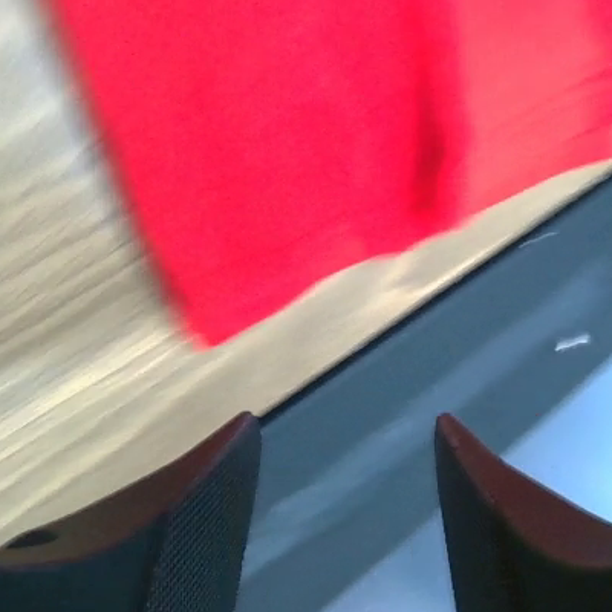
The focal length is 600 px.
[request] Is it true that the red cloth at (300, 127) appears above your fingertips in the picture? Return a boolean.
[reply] True
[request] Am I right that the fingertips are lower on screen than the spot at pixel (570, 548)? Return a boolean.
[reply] False
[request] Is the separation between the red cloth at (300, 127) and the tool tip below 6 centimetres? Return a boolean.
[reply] False
